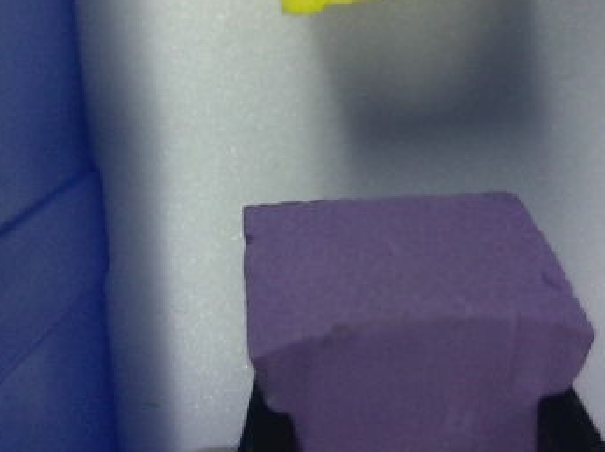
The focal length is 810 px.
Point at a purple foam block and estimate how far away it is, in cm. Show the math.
Location: (414, 321)
Edge pixels: (256, 373), (582, 362)
Apparent size = √((582 - 256)² + (373 - 362)²) = 326 px
Physical size ≈ 5.1 cm
Depth = focal length · physical size / apparent size = 810 · 5.1 / 326 = 12.7 cm
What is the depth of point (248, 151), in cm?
23.6
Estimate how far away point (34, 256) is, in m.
0.200
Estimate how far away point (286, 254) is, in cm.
14.2
